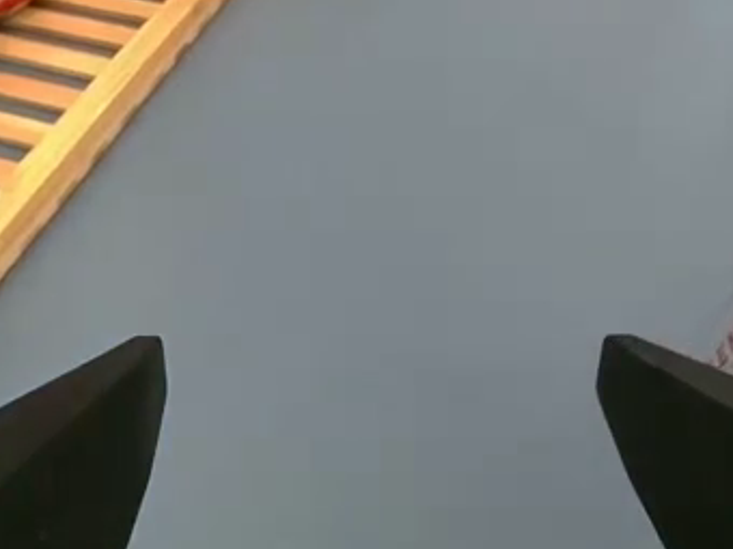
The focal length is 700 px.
Input: What's the straight distance from pixel (380, 52) over to pixel (477, 479) (cm)?
Output: approx. 22.1 cm
Input: What's the straight distance from pixel (190, 522) over to pixel (479, 358) (cm)?
Output: approx. 11.1 cm
Input: What's the straight distance from pixel (169, 244) over to pixel (613, 341) (cm)?
Output: approx. 20.6 cm
Input: Depth to pixel (477, 479), please. Use cm.
Output: approx. 22.6 cm
Input: What's the depth to pixel (555, 547) (cm)?
Output: approx. 21.5 cm
Input: closest to cam between pixel (169, 244) and pixel (613, 341)?
Output: pixel (613, 341)
